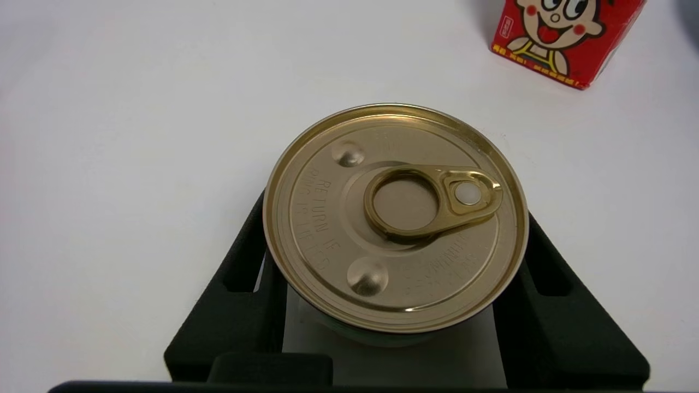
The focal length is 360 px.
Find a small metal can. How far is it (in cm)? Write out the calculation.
Pixel: (396, 219)
Opposite edges: (264, 218), (527, 218)
Size in the image = 527 - 264 = 263 px
True size ≈ 6.5 cm
Distance from the camera = focal length · true size / size in the image = 360 · 6.5 / 263 = 8.9 cm
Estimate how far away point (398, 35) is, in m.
0.185
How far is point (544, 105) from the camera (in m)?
0.155
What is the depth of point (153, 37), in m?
0.195
